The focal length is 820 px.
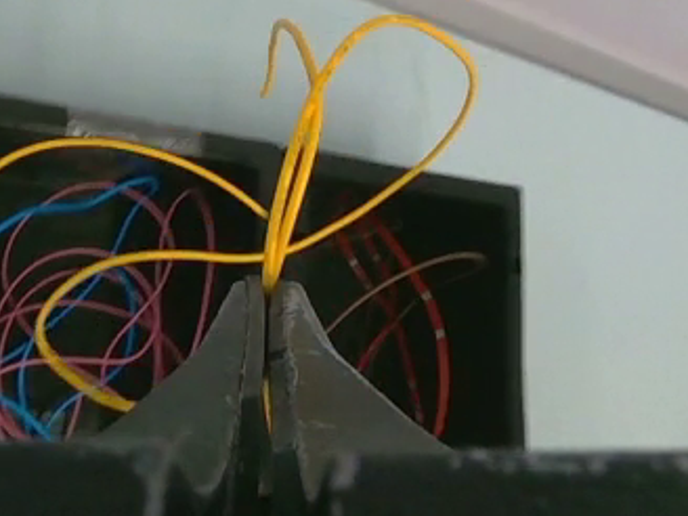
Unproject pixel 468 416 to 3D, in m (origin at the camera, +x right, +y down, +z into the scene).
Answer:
(0.052, 0.067, 0.360)

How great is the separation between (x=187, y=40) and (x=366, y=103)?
10.2 cm

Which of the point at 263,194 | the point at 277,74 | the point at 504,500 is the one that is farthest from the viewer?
the point at 277,74

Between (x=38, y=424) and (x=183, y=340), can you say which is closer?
(x=38, y=424)

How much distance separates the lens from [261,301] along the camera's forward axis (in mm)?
135

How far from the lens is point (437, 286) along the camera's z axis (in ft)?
1.213

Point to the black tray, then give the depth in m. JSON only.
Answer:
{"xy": [496, 210], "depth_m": 0.352}

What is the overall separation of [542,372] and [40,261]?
29.5 centimetres

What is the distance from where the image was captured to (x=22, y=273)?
0.964 ft

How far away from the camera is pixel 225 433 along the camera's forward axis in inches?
3.23

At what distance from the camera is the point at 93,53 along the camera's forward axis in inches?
13.19

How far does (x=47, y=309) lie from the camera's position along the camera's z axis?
0.287 metres

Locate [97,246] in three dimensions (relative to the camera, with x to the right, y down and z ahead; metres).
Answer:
(-0.097, -0.005, 0.313)

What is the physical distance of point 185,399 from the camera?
0.301 ft

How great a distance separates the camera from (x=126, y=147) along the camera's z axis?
25.1cm

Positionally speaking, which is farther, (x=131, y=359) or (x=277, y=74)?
(x=277, y=74)

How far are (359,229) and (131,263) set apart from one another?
0.104 metres

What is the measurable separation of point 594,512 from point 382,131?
399mm

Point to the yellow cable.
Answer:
(405, 26)
